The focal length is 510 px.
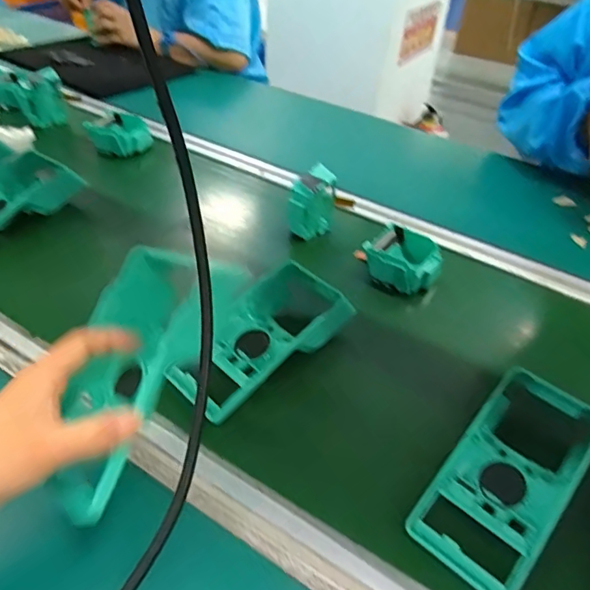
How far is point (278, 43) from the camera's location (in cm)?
176.9

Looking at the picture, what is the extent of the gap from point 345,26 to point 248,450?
1.668 m

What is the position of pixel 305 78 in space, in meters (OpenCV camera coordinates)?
(0.039, -0.787, 1.862)

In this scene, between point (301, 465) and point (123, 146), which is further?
point (123, 146)

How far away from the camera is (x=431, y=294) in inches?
23.80

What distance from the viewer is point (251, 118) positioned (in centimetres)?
107.3

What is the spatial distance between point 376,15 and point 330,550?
1770 millimetres

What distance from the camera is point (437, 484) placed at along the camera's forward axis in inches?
15.47

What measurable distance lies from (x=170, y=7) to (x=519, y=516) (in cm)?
117.1

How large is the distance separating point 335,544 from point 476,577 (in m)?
0.099

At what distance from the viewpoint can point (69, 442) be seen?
0.289m

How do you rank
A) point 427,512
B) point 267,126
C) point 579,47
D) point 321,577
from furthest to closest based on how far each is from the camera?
1. point 267,126
2. point 579,47
3. point 427,512
4. point 321,577

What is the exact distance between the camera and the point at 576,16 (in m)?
0.782

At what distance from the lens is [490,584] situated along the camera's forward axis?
1.146 ft

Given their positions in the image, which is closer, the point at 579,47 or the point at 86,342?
the point at 86,342

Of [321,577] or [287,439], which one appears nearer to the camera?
[321,577]

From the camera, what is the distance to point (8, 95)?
90.8 centimetres

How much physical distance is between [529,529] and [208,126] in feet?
3.067

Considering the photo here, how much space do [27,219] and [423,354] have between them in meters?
0.524

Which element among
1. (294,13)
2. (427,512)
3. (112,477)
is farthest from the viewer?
(294,13)

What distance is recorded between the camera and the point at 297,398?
0.467 metres

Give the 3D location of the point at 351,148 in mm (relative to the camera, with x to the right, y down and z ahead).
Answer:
(117, -301, 1049)

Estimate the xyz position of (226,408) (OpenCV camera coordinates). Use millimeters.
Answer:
(-58, 97, 438)
